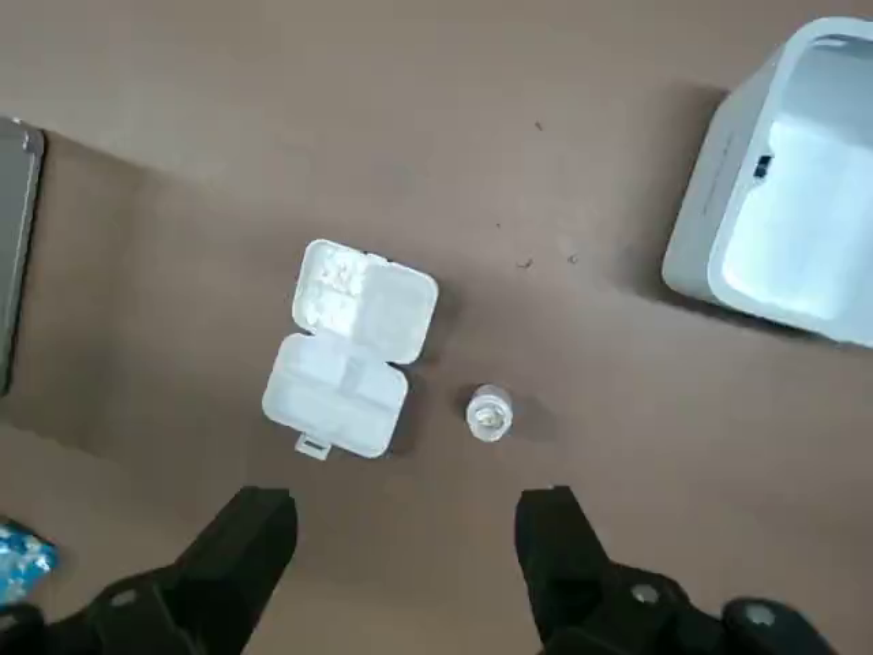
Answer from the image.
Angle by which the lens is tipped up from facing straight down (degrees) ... 11
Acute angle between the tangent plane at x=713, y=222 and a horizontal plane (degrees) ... 88
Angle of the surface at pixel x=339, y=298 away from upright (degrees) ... 83
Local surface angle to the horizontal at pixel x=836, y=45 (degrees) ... 90
